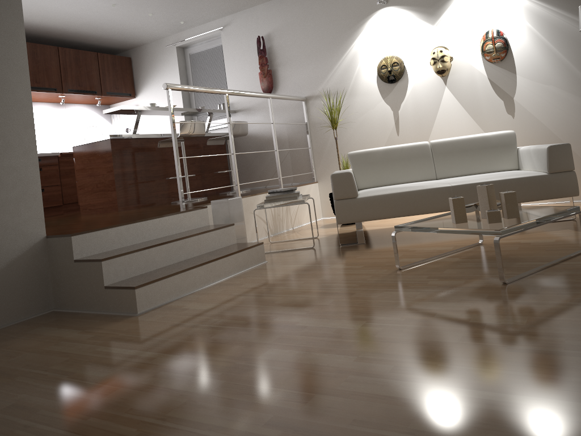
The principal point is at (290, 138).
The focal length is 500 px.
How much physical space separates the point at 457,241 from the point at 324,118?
9.07ft

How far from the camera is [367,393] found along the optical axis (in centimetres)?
143

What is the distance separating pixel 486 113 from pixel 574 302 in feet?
10.8

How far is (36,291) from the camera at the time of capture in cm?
295

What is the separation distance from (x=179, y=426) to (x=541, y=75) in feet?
14.9

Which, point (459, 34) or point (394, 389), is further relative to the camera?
point (459, 34)

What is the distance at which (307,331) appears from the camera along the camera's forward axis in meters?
2.03

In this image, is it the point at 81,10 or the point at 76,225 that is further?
the point at 81,10

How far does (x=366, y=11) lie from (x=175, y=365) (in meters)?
4.64

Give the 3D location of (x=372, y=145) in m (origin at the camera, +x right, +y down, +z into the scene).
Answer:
(0.93, 0.08, 5.65)

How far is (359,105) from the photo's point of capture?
18.8 feet

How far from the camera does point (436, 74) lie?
526cm

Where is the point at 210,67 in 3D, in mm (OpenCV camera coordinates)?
(-1143, -1013, 7071)

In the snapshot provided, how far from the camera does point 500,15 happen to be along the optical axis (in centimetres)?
492

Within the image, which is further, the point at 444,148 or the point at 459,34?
the point at 459,34

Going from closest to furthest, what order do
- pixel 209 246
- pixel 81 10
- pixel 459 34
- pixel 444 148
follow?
pixel 209 246 < pixel 444 148 < pixel 459 34 < pixel 81 10

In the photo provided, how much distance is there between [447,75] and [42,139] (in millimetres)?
5439

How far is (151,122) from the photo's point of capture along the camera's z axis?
7512 millimetres

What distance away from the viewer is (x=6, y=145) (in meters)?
2.92

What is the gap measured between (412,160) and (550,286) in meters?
2.22

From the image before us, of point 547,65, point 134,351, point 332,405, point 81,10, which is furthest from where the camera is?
point 81,10

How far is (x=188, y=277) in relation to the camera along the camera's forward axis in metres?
2.98

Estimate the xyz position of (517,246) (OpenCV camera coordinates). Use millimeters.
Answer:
(1407, 668, 3084)
